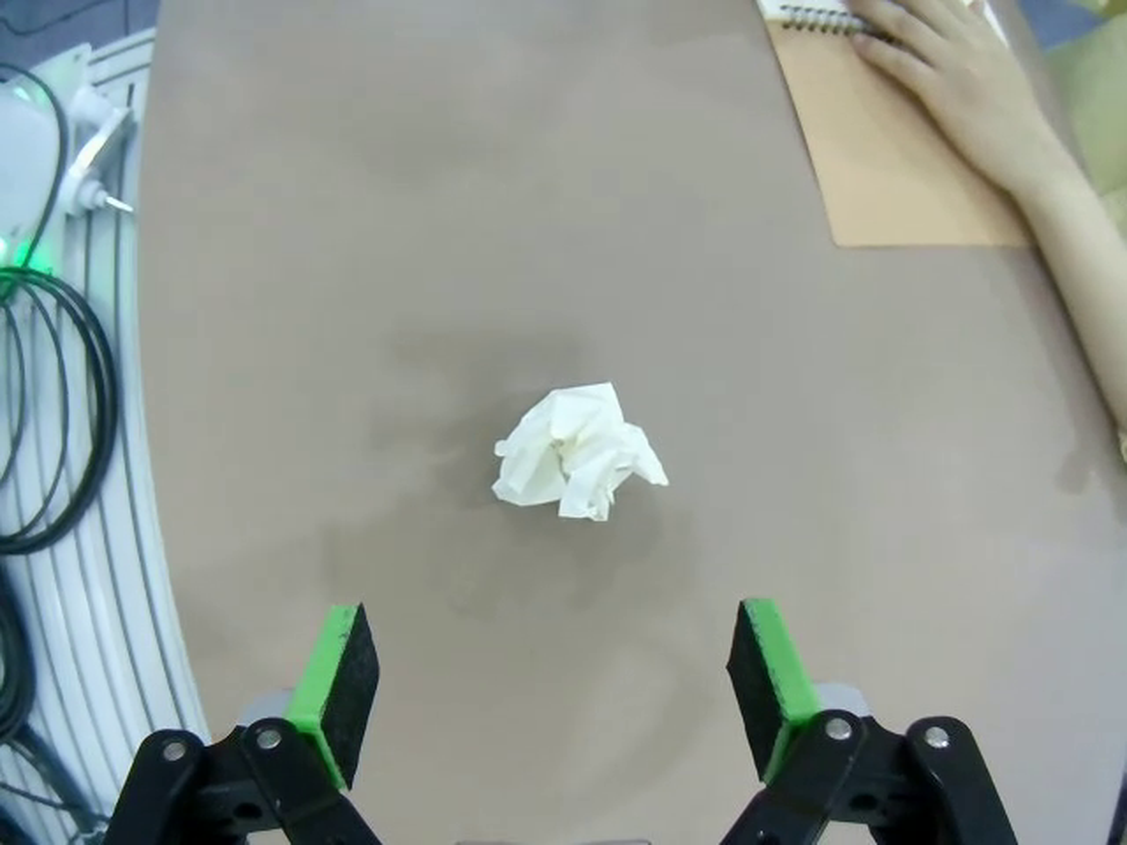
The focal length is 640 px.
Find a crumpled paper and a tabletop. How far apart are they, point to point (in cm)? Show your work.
Crumpled paper: at (580, 453), depth ~ 24.5 cm
Tabletop: at (353, 264), depth ~ 26.0 cm
Gap across the image ~ 12.6 cm
Depth gap = 26.0 - 24.5 = 1.5 cm
Total distance = sqrt(gap across the image**2 + depth gap**2) = sqrt(12.6**2 + 1.5**2) = 12.7 cm
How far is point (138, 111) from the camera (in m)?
0.375
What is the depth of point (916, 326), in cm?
29.1
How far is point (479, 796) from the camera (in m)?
0.259
